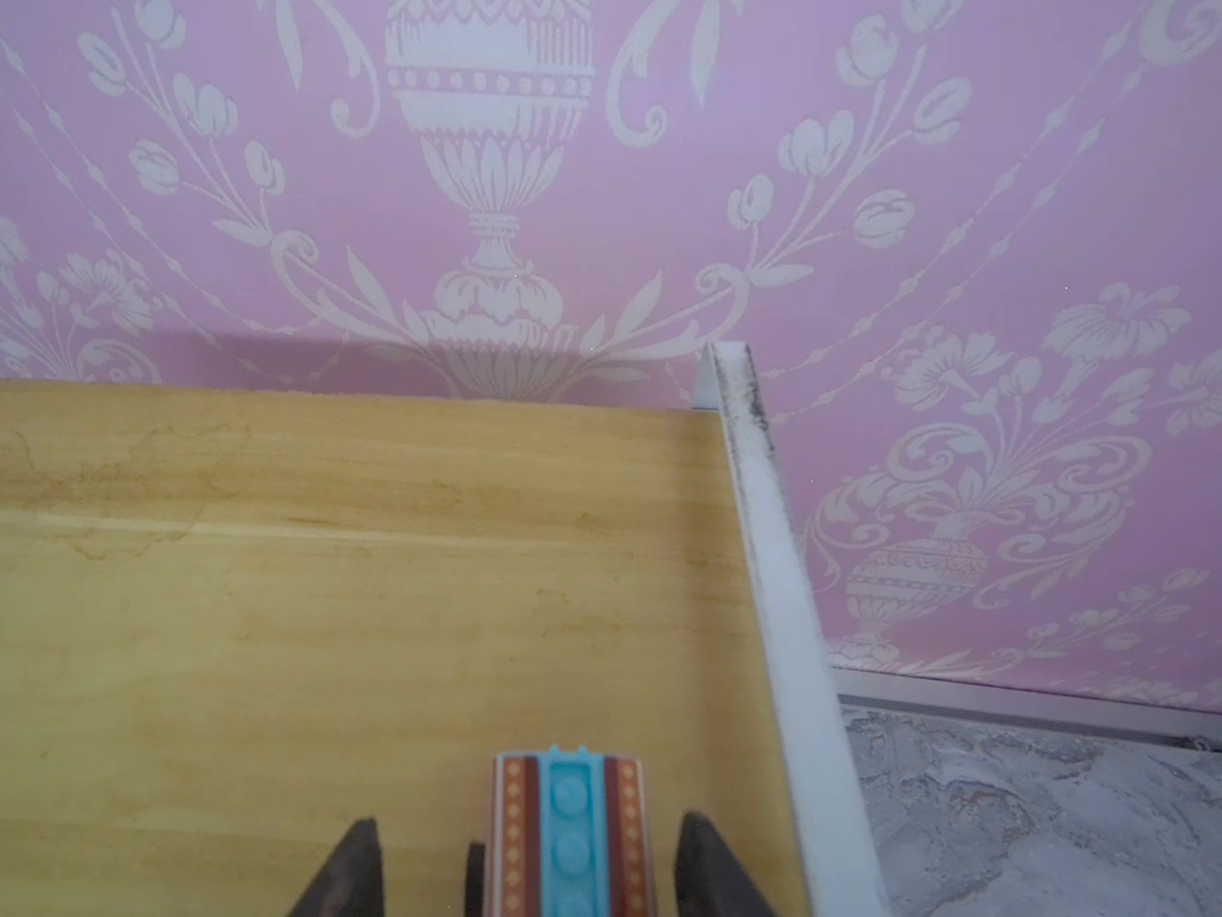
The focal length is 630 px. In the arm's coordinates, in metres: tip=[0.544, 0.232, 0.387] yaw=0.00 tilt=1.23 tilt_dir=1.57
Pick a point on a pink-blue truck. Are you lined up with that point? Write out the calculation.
Pink-blue truck: at (570, 869)
Where the gripper would land, going straight down: (525, 855)
Gap right in the picture: about 0.007 m
Gap up in the picture: about -0.002 m
Picture right, in the arm's axes = (cos(yaw), sin(yaw)) = (cos(0.00), sin(0.00)) = (1.000, 0.000)
Picture up, in the arm's axes = (-sin(yaw), cos(yaw)) = (0.000, 1.000)
Move = gap right * picture right + gap up * picture up = 0.007 * (1.000, 0.000) + (-0.002) * (0.000, 1.000) = (0.007, -0.002) m
Goal = tip + move = (0.544, 0.232) + (0.007, -0.002) = (0.551, 0.230) m
Length of the move = sqrt(0.007^2 + (-0.002)^2) = 0.007 m
Lined up (within 0.02 m)? 0.007 < 0.02, so yes
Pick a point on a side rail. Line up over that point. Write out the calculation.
Side rail: at (779, 625)
Where the gripper would land, going straight down: (525, 855)
Gap right in the picture: about 0.051 m
Gap up in the picture: about 0.040 m
Picture right, in the arm's axes = (cos(yaw), sin(yaw)) = (cos(0.00), sin(0.00)) = (1.000, 0.000)
Picture up, in the arm's axes = (-sin(yaw), cos(yaw)) = (0.000, 1.000)
Move = gap right * picture right + gap up * picture up = 0.051 * (1.000, 0.000) + 0.040 * (0.000, 1.000) = (0.051, 0.040) m
Goal = tip + move = (0.544, 0.232) + (0.051, 0.040) = (0.595, 0.272) m
Length of the move = sqrt(0.051^2 + 0.040^2) = 0.065 m
Already lined up (within 0.02 m)? 0.065 >= 0.02, so no
